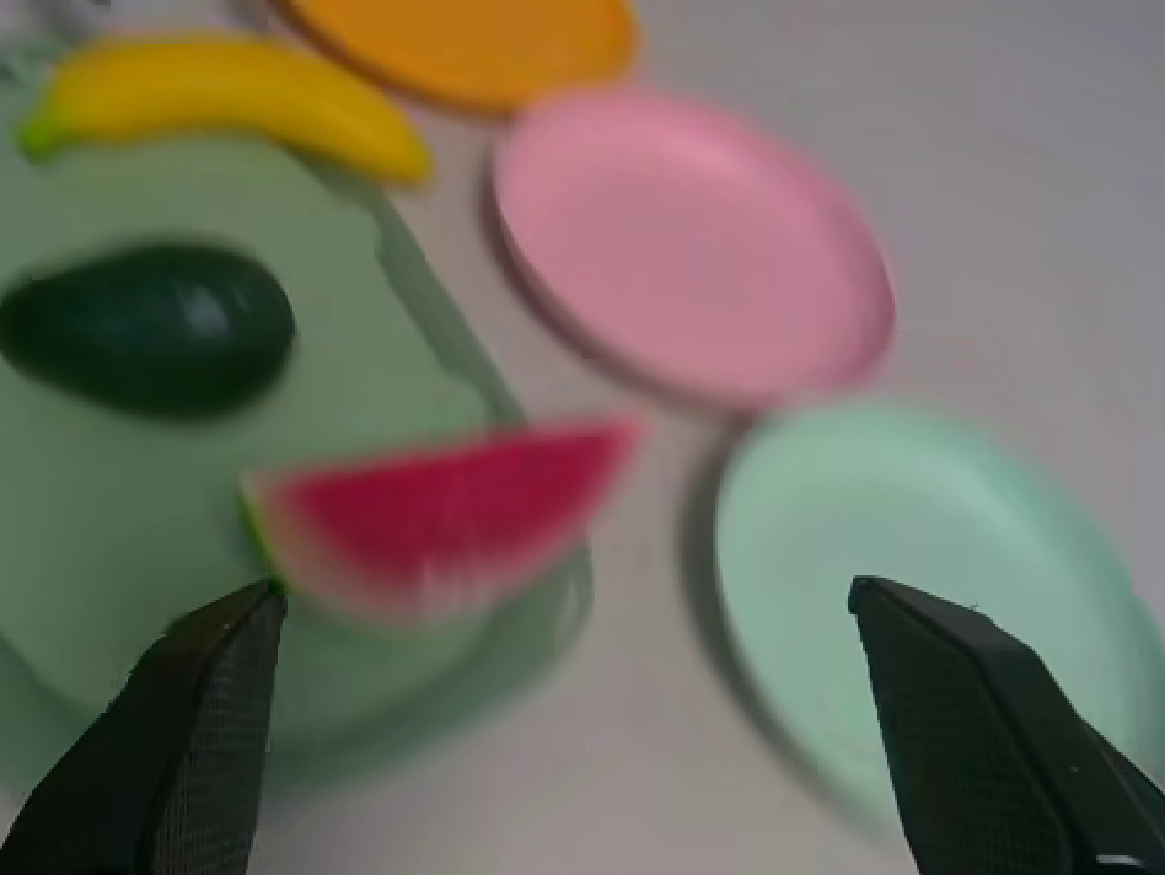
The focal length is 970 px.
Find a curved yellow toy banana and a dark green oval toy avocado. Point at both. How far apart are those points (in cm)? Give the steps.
Curved yellow toy banana: pixel (124, 89), depth ≈ 37.3 cm
Dark green oval toy avocado: pixel (156, 328), depth ≈ 29.7 cm
Offset in the image plane ≈ 11.8 cm
Depth offset = 37.3 - 29.7 = 7.6 cm
Distance = sqrt(offset in the image plane^2 + depth offset^2) = sqrt(11.8^2 + 7.6^2) = 14.0 cm
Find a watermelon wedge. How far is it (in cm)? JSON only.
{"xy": [401, 541], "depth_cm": 32.1}
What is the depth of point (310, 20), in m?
0.452
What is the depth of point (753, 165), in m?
0.489
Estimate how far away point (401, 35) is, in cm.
47.3
